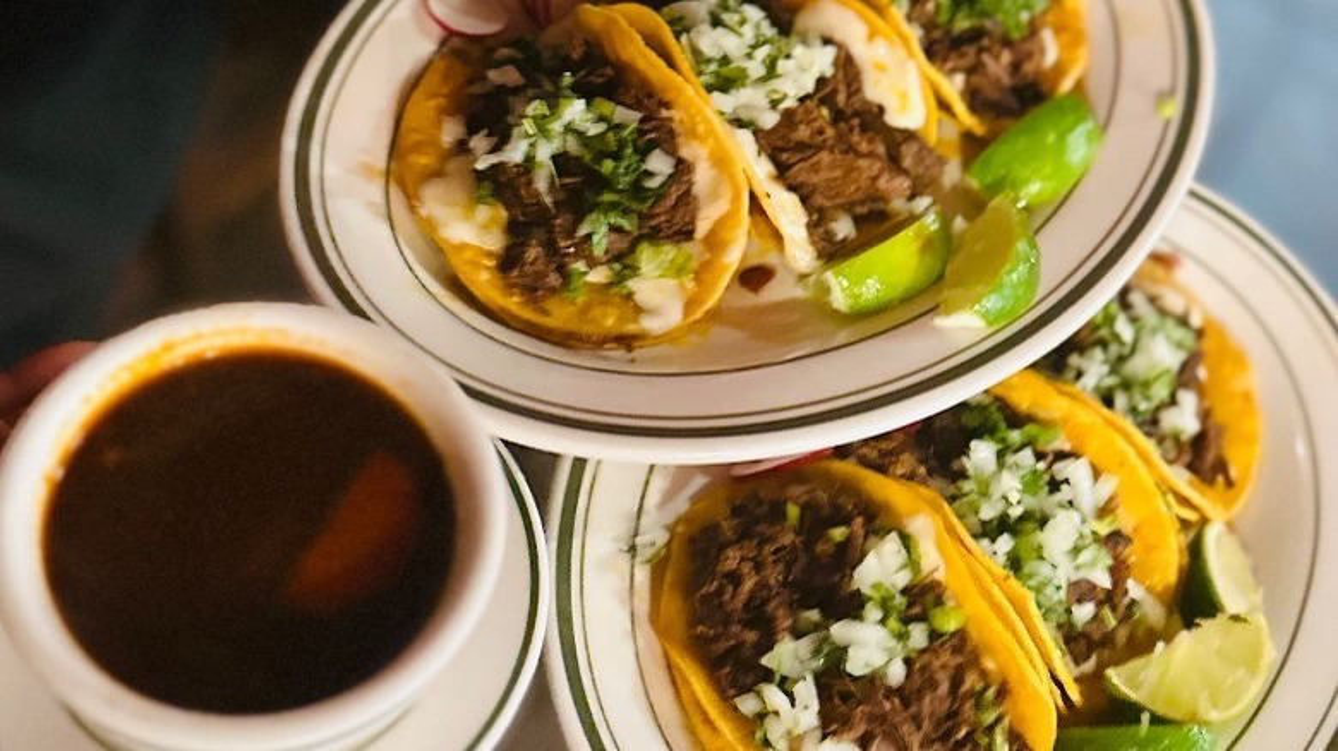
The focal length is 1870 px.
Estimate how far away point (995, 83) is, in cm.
63.3
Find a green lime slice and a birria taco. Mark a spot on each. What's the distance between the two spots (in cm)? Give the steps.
Green lime slice: pixel (1199, 671), depth: about 56.5 cm
Birria taco: pixel (1048, 518), depth: about 57.3 cm
Gap across the image: about 6.4 cm
Depth gap = 57.3 - 56.5 = 0.8 cm
Total distance = sqrt(gap across the image^2 + depth gap^2) = sqrt(6.4^2 + 0.8^2) = 6.4 cm
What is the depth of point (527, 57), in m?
0.585
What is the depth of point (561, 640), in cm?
53.9
